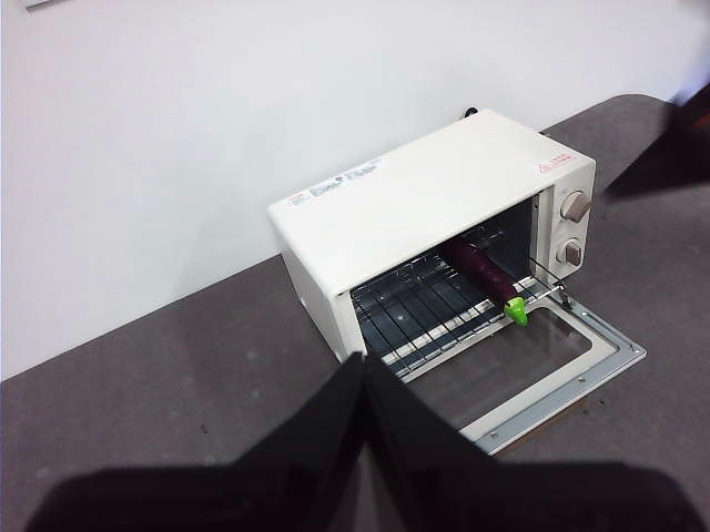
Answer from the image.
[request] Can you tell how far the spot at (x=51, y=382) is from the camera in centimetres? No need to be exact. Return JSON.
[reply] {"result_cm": 80}
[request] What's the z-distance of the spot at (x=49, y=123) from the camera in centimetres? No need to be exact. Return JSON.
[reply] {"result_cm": 66}
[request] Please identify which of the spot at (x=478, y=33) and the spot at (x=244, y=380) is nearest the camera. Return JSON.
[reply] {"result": "spot at (x=244, y=380)"}
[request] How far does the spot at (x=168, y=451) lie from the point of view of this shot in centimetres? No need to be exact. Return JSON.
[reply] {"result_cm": 66}
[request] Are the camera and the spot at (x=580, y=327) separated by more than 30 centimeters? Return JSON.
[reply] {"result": true}
